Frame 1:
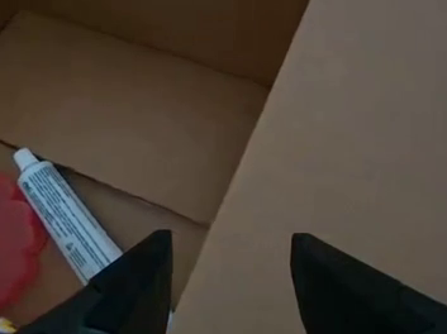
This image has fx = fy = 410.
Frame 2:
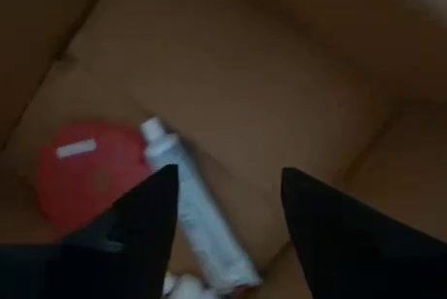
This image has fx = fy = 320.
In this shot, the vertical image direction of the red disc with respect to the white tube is up.
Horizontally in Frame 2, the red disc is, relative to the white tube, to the left.
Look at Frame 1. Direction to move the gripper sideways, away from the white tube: right.
